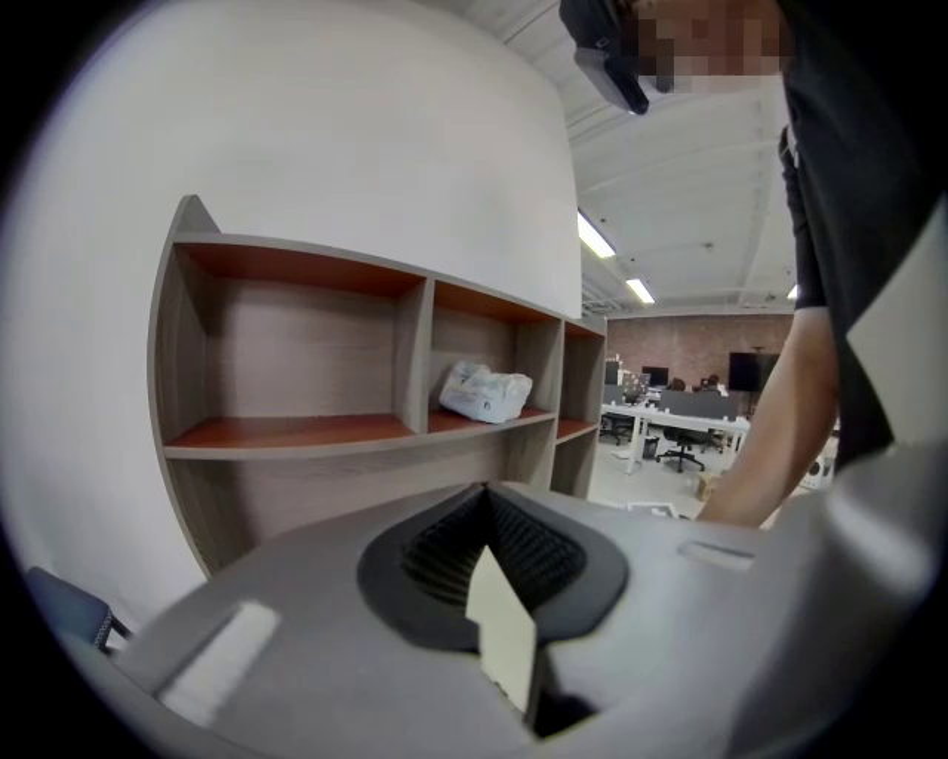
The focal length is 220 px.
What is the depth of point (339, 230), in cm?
28.5
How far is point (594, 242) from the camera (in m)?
1.86
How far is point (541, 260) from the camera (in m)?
0.59
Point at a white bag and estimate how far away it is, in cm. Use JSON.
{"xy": [485, 390], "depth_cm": 36.7}
